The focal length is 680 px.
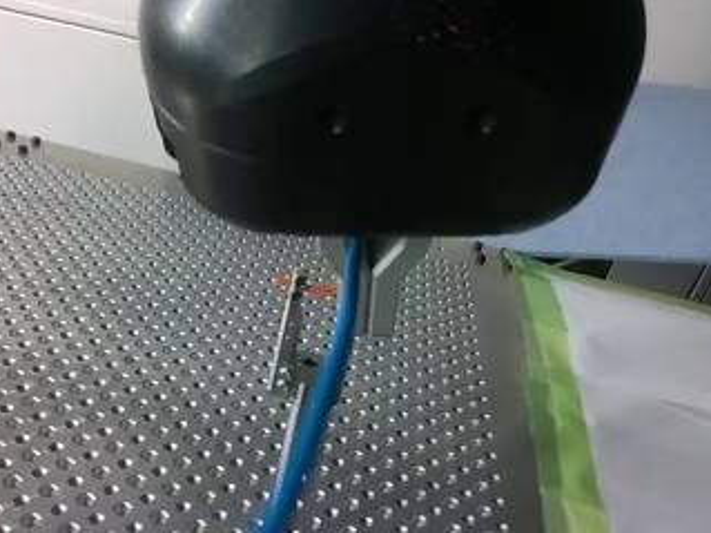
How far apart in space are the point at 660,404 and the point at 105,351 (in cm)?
44.0

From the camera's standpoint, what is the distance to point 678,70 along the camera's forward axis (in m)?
1.249

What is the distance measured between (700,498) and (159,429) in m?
0.370

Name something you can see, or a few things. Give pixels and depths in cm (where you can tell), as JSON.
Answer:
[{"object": "orange-tipped post", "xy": [284, 333], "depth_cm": 28.4}, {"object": "blue cable", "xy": [322, 389]}]

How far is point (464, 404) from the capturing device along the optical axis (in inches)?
19.52

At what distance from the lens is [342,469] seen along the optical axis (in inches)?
16.19

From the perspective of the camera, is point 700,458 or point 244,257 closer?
point 700,458

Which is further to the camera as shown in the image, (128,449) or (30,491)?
(128,449)

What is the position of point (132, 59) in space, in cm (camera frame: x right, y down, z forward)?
(-37.9, -35.2, 114.6)

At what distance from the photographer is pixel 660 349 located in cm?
65.1

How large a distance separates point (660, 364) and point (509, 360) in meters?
0.161

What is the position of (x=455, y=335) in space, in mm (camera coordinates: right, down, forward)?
(85, 59, 580)

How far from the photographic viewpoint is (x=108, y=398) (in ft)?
1.384

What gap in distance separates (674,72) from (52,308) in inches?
45.67

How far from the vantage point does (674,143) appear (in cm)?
95.5

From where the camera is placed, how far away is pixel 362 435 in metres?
0.445

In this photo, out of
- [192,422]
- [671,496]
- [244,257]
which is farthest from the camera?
[244,257]

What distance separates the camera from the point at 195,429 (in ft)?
1.350
